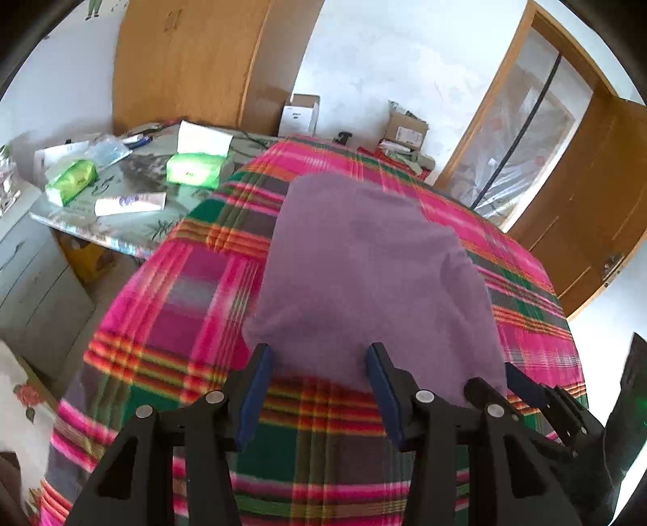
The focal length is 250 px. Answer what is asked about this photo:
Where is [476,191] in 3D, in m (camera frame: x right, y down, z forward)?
(1.146, -0.679, 1.468)

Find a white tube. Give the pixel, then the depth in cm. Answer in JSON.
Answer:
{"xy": [130, 204], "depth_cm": 35.3}

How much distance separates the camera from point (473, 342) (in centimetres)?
15.6

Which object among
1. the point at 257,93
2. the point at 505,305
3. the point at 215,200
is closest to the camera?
the point at 215,200

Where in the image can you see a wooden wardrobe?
(194, 61)

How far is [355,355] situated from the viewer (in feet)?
0.411

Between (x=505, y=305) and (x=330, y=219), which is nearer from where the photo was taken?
(x=330, y=219)

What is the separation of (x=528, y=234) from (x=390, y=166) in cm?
154.4

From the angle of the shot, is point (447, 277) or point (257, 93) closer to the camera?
point (447, 277)

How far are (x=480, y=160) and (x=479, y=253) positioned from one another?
1476 mm

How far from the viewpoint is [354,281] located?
150 mm

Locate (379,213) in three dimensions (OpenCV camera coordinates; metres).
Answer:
(0.052, -0.062, 0.207)

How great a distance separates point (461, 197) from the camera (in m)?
1.538

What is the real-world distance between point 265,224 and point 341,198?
0.285 feet

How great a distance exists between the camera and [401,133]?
100.5 centimetres

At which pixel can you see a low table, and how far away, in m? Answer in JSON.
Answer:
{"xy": [121, 234], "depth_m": 0.326}

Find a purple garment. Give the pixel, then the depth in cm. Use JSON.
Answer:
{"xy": [364, 275], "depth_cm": 15.6}

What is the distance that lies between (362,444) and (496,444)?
11.6cm

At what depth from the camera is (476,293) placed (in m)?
0.189

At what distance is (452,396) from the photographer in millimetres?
129

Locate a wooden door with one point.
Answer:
(585, 202)

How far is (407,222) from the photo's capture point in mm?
214
